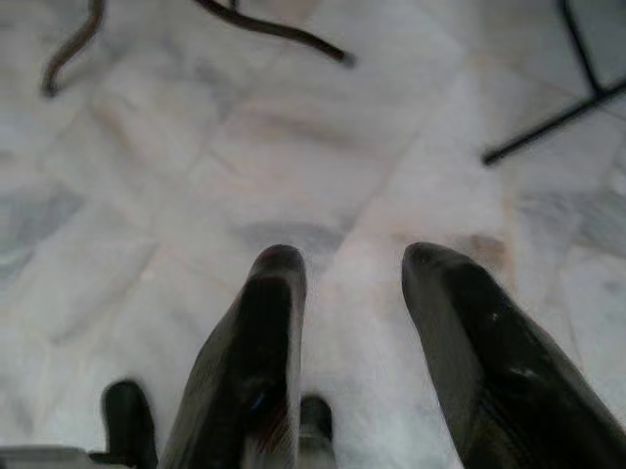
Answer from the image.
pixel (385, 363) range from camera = 63.5 centimeters
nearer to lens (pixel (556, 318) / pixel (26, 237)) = Pixel (556, 318)
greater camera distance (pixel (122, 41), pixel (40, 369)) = Pixel (122, 41)
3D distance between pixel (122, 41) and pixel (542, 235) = 93.6 centimeters
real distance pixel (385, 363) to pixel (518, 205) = 36.8 centimeters
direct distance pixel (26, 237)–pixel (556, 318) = 96.6 centimeters
